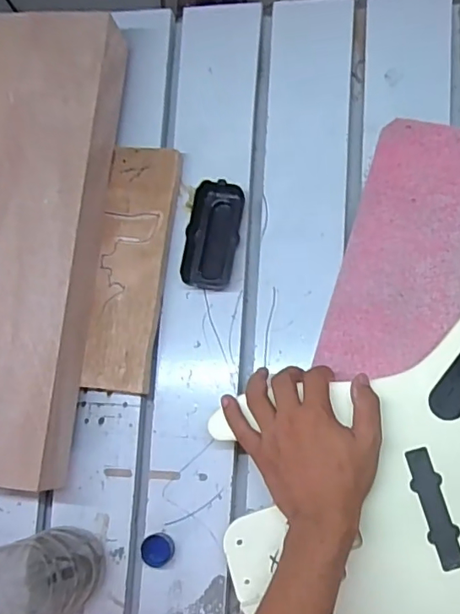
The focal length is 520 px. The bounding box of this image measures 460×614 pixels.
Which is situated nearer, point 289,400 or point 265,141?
point 289,400

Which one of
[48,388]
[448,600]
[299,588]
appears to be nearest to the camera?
[299,588]

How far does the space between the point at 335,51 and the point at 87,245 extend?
1.108ft

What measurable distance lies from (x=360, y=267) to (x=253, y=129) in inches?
8.01

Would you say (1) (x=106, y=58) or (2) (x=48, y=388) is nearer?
(2) (x=48, y=388)

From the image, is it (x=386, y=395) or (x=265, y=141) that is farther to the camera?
(x=265, y=141)

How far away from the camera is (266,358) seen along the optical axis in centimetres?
53.0

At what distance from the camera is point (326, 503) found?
39.3cm

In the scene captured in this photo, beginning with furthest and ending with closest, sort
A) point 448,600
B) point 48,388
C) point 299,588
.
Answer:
point 48,388 > point 448,600 > point 299,588

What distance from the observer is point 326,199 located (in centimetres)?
56.0

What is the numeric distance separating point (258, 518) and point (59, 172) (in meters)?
0.39

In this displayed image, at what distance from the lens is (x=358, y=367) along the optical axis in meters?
0.50

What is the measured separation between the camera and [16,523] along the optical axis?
546 millimetres

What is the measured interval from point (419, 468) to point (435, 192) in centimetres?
27.2

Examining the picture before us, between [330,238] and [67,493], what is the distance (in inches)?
15.05

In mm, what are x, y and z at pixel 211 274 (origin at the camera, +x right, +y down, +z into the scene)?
(-18, -33, 562)

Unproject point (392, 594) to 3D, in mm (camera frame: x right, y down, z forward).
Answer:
(138, 244, 406)

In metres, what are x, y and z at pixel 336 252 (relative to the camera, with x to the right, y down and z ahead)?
(0.111, -0.055, 0.541)

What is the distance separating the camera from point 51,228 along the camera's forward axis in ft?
1.77

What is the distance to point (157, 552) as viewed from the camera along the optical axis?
50.5 cm

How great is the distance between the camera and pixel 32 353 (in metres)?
0.51

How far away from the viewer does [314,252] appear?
1.788 feet

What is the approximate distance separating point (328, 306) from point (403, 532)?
0.23m
